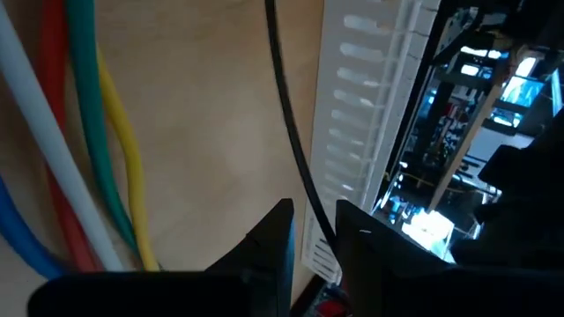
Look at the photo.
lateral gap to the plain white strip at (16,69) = Left 2.6 in.
